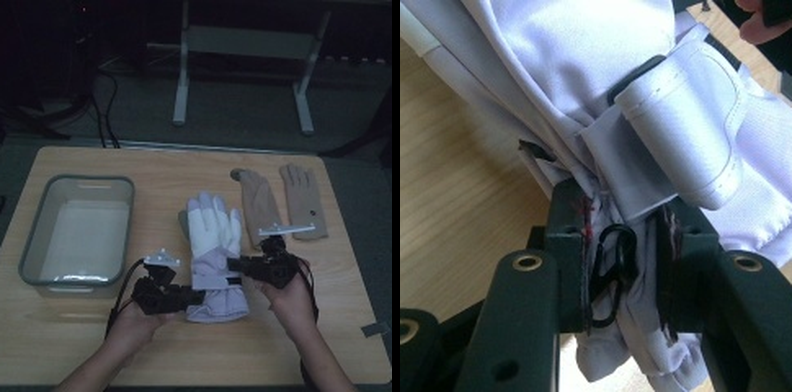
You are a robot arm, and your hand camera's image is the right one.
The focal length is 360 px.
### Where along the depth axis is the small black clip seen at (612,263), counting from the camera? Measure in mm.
Depth: 95 millimeters.

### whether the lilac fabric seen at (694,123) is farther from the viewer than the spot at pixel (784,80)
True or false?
false

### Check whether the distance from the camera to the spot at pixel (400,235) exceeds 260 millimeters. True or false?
false

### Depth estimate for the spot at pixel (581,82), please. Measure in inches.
The camera is 3.5 inches from the spot at pixel (581,82).

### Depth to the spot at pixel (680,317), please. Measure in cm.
Estimated at 8.3 centimeters.

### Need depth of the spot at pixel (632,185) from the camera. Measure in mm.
Approximately 91 millimeters.

